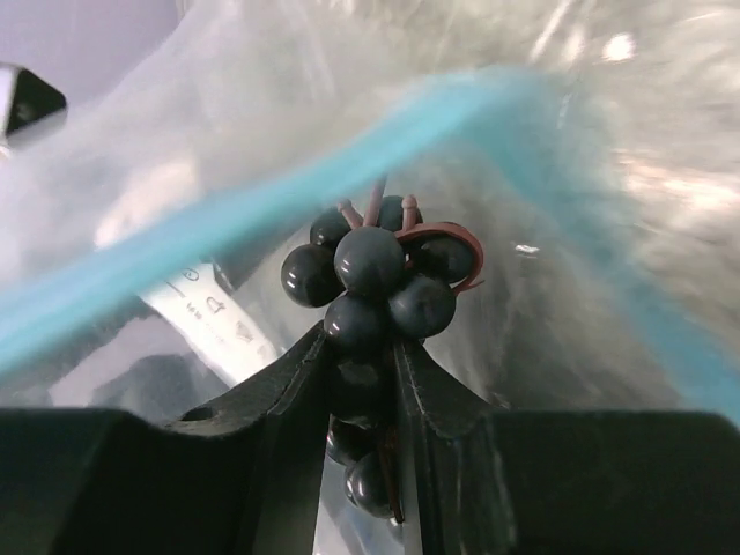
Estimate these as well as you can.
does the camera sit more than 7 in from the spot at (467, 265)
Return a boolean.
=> False
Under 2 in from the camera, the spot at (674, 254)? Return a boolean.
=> False
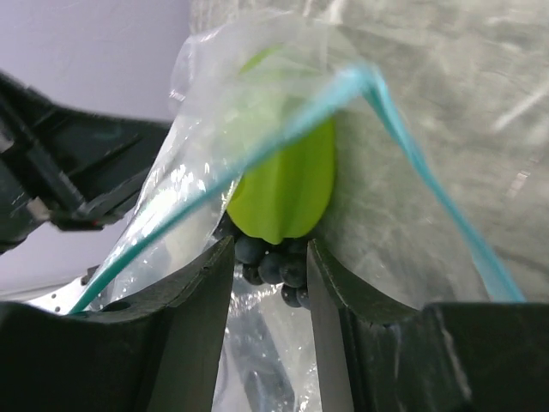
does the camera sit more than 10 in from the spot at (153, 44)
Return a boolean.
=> True
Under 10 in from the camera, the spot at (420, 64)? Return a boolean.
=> True
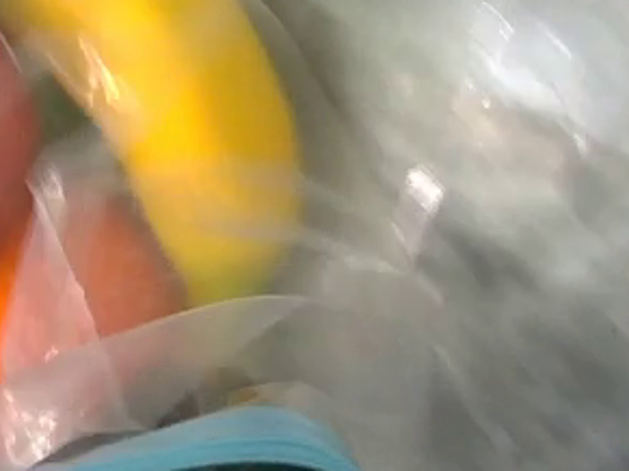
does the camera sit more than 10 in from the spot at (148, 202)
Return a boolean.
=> False
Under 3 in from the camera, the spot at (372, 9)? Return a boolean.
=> False
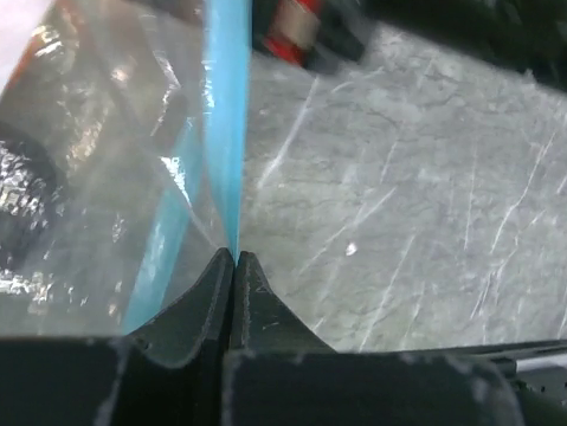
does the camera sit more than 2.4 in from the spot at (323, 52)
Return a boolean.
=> True
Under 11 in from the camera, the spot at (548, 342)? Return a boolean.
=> False
